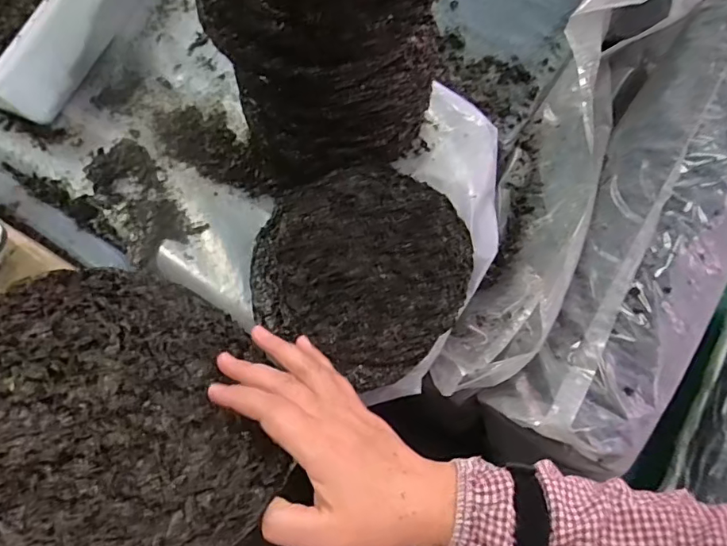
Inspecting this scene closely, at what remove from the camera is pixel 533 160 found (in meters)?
0.727

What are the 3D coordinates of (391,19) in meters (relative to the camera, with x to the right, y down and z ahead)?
(0.022, -0.200, 0.407)

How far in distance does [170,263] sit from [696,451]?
1.183 m

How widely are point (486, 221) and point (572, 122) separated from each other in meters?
0.243

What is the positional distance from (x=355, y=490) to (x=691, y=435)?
3.819 ft

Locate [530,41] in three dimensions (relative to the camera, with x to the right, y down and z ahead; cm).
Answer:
(24.6, -34.1, 76.0)

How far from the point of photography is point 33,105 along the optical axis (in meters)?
0.547

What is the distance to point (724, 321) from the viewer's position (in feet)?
4.114

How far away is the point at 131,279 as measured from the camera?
1.185 ft

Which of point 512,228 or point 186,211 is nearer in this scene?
point 186,211

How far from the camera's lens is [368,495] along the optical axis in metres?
0.295

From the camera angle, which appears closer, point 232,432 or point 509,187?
point 232,432

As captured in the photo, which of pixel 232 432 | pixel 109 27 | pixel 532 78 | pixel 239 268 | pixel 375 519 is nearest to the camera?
pixel 375 519

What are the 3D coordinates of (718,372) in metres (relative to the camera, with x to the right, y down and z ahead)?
(0.818, 0.229, 1.186)

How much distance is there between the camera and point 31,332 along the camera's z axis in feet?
0.980

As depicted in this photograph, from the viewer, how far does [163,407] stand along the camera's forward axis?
1.054 feet

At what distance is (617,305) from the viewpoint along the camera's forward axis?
572 mm

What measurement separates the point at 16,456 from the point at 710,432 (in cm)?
131.9

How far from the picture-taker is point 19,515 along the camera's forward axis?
25.3 centimetres

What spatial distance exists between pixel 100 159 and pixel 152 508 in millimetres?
426

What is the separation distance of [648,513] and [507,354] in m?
0.293

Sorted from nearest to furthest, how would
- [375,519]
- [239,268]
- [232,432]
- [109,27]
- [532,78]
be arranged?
[375,519], [232,432], [239,268], [109,27], [532,78]

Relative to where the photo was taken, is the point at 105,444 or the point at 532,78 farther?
the point at 532,78
